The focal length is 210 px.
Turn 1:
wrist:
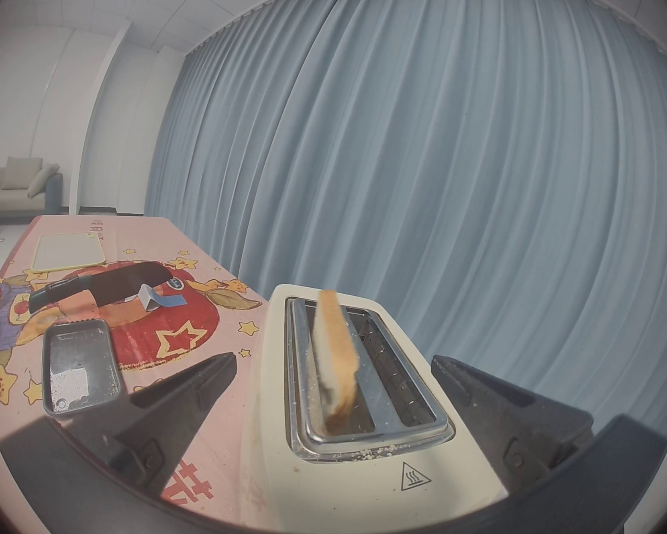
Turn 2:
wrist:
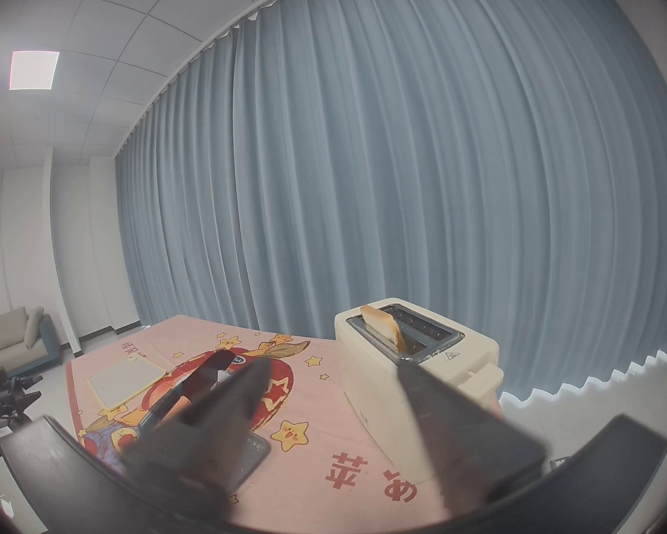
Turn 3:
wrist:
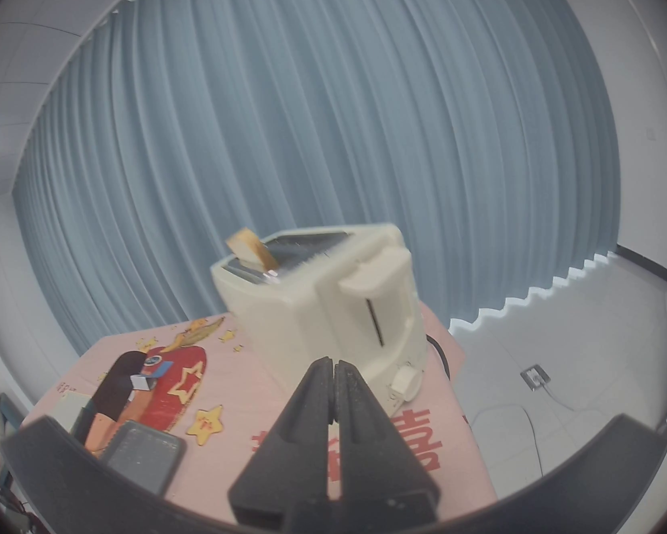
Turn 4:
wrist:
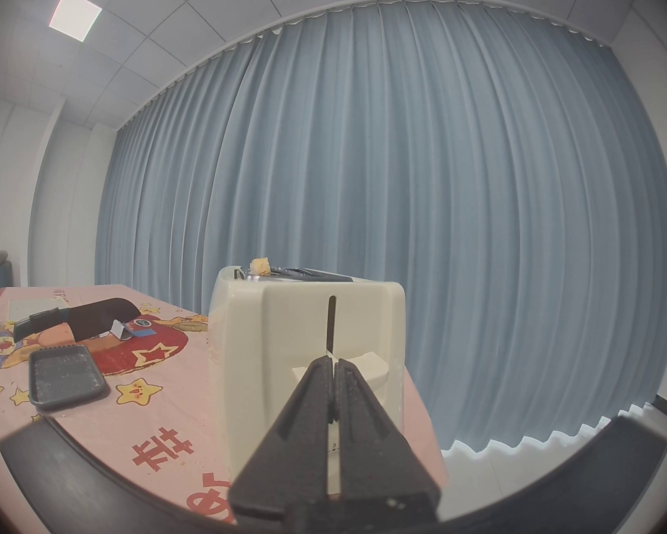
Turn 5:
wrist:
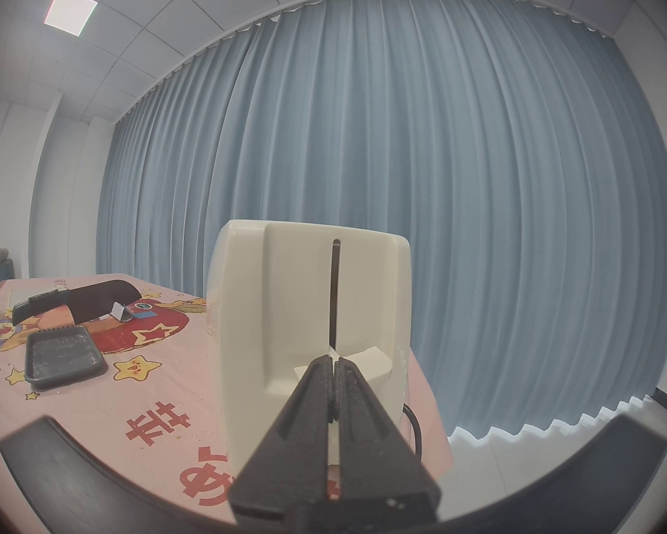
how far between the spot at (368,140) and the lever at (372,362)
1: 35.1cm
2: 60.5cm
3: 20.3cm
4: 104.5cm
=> 4
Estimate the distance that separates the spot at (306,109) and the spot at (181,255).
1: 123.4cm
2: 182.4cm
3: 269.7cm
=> 1
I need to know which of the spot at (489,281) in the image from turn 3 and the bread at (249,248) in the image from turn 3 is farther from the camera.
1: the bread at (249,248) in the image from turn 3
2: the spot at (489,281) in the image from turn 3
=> 2
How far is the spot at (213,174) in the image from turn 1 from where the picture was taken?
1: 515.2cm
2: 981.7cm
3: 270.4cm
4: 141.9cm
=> 4
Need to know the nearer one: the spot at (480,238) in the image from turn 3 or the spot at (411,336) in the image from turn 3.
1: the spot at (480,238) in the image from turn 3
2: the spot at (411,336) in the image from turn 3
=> 2
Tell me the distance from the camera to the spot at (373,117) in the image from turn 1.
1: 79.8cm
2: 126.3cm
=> 1
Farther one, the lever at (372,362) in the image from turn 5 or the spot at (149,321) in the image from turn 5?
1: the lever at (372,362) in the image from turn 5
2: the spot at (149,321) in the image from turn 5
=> 2
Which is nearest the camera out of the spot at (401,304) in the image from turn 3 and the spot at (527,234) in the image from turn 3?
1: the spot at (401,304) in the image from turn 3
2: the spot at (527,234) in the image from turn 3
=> 1
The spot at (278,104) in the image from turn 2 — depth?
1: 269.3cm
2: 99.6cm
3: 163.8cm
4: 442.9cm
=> 2
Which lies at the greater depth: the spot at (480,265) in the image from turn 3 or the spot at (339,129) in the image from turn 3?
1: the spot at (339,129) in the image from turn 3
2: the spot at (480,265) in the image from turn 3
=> 2
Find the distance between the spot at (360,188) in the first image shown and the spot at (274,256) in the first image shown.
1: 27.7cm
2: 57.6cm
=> 2
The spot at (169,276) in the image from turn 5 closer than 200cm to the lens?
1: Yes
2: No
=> 1
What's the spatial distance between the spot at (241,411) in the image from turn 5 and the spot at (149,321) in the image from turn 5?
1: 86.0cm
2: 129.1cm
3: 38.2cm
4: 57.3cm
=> 3
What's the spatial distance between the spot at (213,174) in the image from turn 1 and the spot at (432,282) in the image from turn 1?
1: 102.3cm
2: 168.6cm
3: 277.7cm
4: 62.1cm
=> 2
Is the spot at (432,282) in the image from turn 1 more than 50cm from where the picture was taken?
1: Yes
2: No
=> 1
